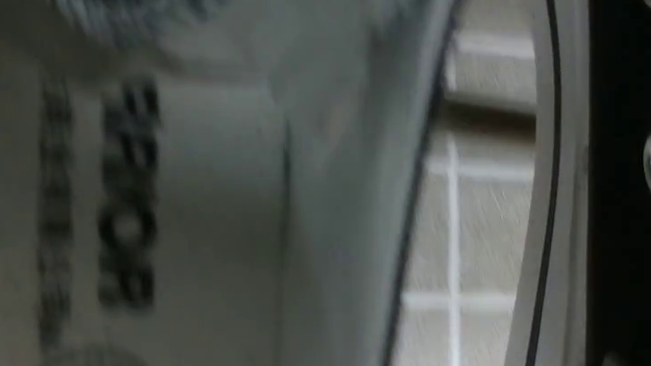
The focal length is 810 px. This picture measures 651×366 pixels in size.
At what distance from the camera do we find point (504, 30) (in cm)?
27.2

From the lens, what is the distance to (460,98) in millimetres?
265

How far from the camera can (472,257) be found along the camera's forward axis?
257 millimetres

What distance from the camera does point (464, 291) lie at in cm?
25.4

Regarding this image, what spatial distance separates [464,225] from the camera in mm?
258

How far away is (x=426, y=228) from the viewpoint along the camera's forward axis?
0.254 m

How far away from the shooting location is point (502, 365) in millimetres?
254
